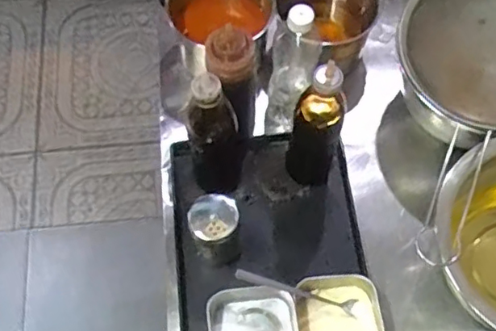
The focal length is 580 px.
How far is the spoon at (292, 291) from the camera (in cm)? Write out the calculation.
Opposite edges: (236, 270), (352, 308)
Real size across the view ≈ 15.6 cm
Apparent size = sqrt((352 - 236)^2 + (308 - 270)^2) = 122 px
Distance = focal length * real size / apparent size = 580 * 15.6 / 122 = 74.2 cm
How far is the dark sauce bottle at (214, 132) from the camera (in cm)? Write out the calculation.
Opposite edges: (203, 72), (224, 193)
Real size across the view ≈ 15.7 cm
Apparent size = sqrt((224 - 203)^2 + (193 - 72)^2) = 123 px
Distance = focal length * real size / apparent size = 580 * 15.7 / 123 = 74.0 cm
